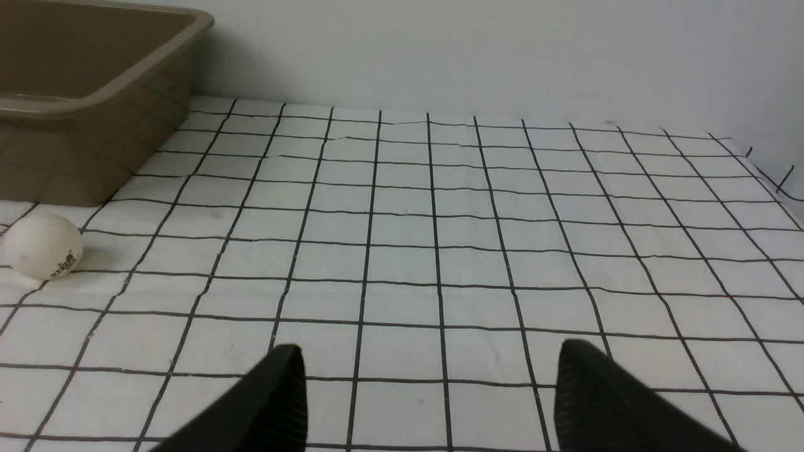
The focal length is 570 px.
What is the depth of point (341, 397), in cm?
29.0
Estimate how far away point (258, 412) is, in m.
0.08
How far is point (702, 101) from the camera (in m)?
0.57
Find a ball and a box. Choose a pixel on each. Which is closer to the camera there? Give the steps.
Ball: pixel (42, 247), depth ≈ 31.3 cm
Box: pixel (94, 145), depth ≈ 35.9 cm
Compare the depths: 31.3 < 35.9
Answer: ball
